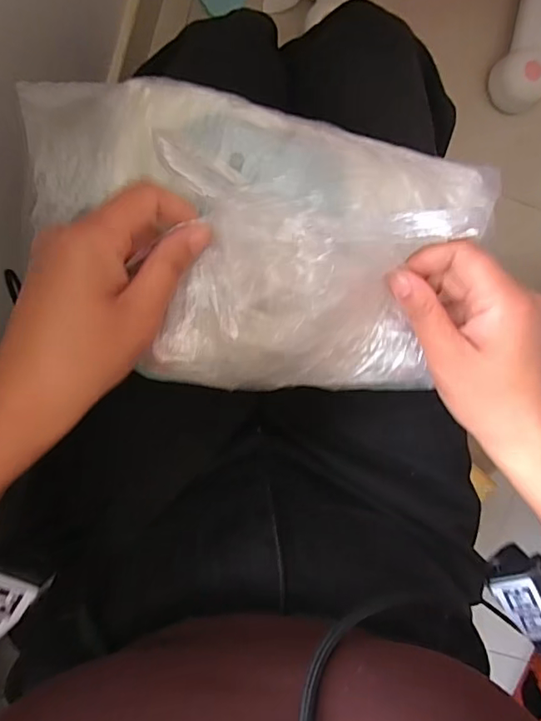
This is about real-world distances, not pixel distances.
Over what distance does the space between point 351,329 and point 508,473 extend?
12.2cm

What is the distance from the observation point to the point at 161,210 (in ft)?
0.832

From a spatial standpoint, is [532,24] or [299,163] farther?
[532,24]

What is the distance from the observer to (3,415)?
23.2 cm

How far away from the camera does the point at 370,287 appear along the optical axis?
0.903 feet

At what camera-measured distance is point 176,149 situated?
0.260 meters

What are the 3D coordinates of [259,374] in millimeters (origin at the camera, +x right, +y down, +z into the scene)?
(-7, 8, 287)

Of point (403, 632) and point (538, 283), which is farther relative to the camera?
point (538, 283)

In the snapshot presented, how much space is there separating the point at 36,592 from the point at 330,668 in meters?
0.145

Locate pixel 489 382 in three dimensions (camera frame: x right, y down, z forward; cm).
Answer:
(12.0, 1.2, 26.9)

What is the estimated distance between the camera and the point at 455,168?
1.038ft

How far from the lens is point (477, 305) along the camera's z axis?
0.273 meters

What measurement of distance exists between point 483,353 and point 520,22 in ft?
2.704

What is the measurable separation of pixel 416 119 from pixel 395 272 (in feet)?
0.475

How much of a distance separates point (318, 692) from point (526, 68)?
89.6 cm

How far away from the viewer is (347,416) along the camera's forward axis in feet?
1.243

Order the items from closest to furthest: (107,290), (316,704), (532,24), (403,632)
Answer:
(316,704)
(107,290)
(403,632)
(532,24)

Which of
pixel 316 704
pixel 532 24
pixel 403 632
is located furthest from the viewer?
pixel 532 24

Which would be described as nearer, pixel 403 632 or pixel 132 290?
pixel 132 290

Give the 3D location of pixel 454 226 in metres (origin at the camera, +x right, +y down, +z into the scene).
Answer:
(0.091, -0.067, 0.243)

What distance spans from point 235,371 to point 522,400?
15.9cm

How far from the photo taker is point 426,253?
0.285 metres

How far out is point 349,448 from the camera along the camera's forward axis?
376 mm
